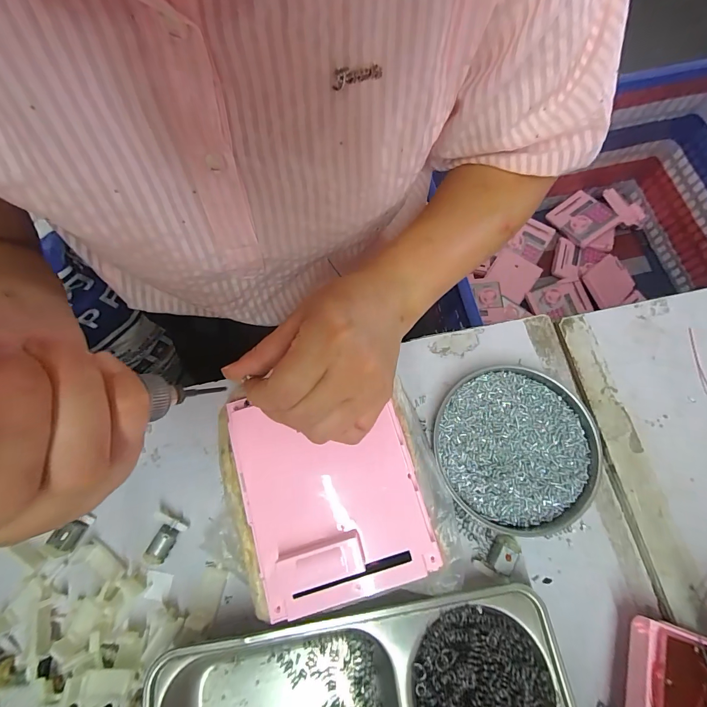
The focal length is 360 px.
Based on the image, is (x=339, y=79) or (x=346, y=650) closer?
(x=339, y=79)

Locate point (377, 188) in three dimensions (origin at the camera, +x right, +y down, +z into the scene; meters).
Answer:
(0.017, -0.115, 0.250)

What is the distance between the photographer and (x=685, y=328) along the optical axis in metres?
0.346

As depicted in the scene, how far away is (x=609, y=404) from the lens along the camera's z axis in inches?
12.82

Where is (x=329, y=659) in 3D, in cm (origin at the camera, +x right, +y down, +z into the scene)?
(-1.9, 23.4, 27.3)

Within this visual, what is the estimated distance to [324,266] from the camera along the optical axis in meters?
0.339

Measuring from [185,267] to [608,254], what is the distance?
1.213 metres

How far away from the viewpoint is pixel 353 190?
0.242 meters

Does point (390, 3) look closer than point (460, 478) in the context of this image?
Yes

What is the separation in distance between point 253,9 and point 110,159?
9.7 cm

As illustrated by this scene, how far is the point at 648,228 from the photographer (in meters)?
1.104

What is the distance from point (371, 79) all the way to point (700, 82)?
1169 millimetres

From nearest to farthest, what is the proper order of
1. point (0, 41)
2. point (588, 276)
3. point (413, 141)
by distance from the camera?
point (0, 41)
point (413, 141)
point (588, 276)

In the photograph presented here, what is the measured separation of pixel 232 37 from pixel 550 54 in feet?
0.629

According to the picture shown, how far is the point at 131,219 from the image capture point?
20.4 centimetres

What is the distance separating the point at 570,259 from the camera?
1065 millimetres

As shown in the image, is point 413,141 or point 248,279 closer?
point 413,141

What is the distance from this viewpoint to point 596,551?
0.300m

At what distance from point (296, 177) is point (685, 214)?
1.281 m

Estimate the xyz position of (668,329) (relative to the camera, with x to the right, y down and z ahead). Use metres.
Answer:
(0.306, -0.024, 0.347)

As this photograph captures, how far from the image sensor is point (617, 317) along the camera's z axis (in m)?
0.349

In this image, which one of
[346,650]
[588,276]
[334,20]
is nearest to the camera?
[334,20]

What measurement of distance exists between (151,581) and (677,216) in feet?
4.743
